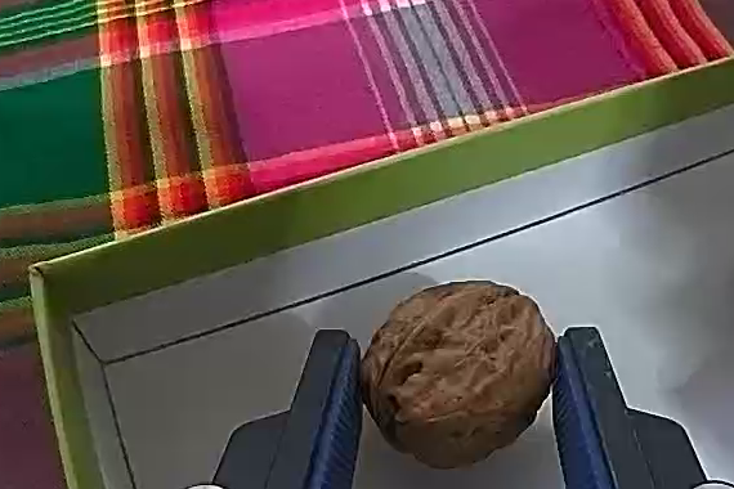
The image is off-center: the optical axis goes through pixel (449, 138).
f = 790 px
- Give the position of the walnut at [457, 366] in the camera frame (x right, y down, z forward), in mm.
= (1, 30, 108)
